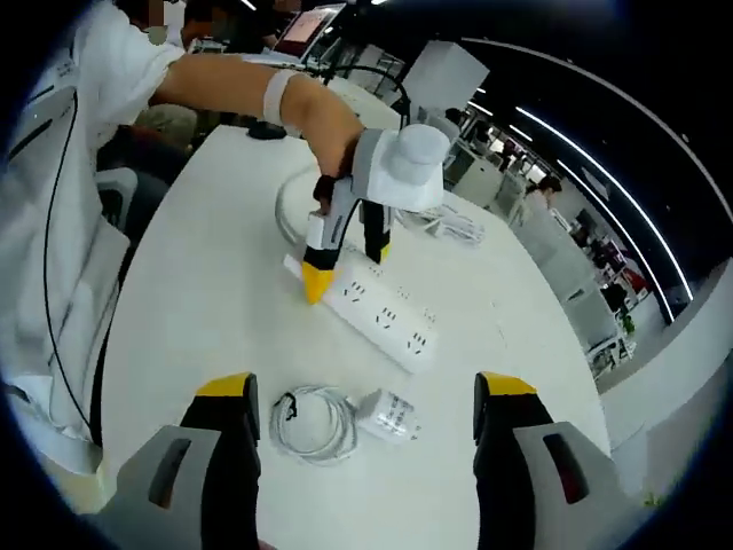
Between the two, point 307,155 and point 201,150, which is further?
point 307,155

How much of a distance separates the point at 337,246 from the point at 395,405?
6.14 inches

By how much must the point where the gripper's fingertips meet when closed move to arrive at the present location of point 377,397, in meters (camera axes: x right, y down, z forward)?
(-0.002, 0.054, 0.067)

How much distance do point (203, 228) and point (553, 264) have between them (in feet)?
4.21

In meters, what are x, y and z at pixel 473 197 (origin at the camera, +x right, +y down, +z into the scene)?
(1.377, -0.984, 2.794)

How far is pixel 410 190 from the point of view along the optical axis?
0.18 meters

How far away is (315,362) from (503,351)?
334 millimetres

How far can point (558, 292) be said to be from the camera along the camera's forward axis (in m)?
0.86

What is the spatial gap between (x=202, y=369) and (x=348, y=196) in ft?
0.66

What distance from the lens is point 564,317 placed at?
2.190 feet

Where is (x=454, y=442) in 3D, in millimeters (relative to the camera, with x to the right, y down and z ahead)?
(103, 198, 220)

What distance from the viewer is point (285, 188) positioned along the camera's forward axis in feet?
1.25

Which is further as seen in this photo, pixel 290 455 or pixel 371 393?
pixel 371 393

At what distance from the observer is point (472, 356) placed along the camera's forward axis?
32.5 centimetres

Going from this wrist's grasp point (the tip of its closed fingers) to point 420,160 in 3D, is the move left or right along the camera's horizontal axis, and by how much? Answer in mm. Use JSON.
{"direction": "right", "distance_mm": 28}

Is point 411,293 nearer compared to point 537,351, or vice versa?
point 411,293

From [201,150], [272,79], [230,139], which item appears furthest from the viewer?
[230,139]

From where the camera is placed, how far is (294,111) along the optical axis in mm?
192

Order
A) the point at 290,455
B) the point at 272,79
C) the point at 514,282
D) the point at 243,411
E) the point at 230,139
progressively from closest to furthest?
1. the point at 243,411
2. the point at 290,455
3. the point at 272,79
4. the point at 230,139
5. the point at 514,282

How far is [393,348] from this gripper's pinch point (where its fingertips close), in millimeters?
135

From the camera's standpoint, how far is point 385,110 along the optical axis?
6.013 feet

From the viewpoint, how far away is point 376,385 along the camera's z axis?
0.23 m

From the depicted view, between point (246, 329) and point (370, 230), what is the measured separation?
0.18 metres

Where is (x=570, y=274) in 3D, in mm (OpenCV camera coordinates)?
(937, 1, 817)

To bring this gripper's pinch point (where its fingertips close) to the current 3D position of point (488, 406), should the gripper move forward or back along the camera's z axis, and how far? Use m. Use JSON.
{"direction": "back", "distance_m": 0.056}

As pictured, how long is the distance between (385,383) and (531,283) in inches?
26.77

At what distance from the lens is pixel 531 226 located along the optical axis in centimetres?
104.3
